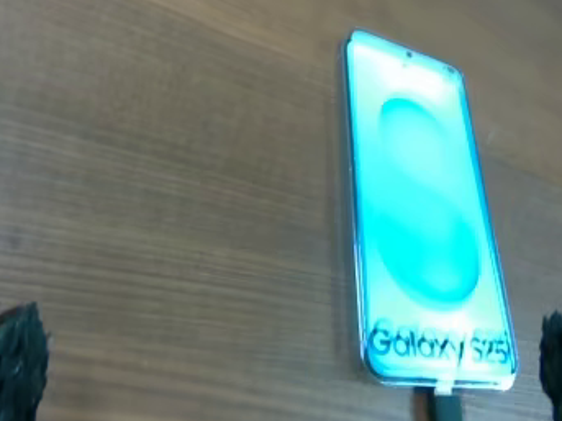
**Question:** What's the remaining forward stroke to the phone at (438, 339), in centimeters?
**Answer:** 7.2

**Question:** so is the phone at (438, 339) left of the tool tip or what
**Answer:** Nope.

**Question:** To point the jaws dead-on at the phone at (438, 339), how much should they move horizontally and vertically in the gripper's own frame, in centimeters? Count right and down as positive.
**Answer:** (4.9, 7.4)

